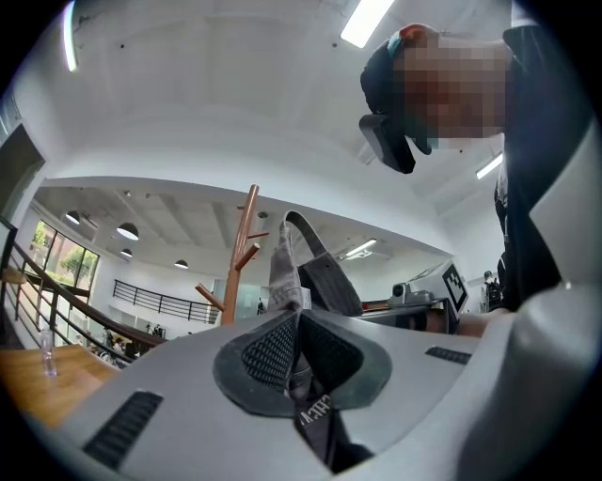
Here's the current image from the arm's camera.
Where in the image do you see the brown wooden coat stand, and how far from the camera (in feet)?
(239, 251), 1.2 ft

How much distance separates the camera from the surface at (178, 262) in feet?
The depth is 15.1 ft.

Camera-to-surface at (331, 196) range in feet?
That's 4.8 ft.

